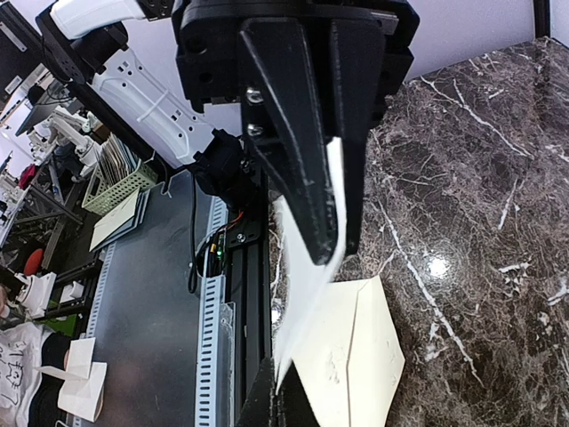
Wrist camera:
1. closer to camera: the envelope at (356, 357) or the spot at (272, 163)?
It looks like the spot at (272, 163) is nearer.
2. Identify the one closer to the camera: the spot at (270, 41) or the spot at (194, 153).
Pretty sure it's the spot at (270, 41).
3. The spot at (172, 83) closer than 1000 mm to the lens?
Yep
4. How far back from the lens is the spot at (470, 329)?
The spot at (470, 329) sits about 267 mm away.
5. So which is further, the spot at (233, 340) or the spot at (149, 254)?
Looks like the spot at (149, 254).
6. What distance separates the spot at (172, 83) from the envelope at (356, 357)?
My estimate is 599 mm.
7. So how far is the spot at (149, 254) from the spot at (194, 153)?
Best guess: 306 mm.
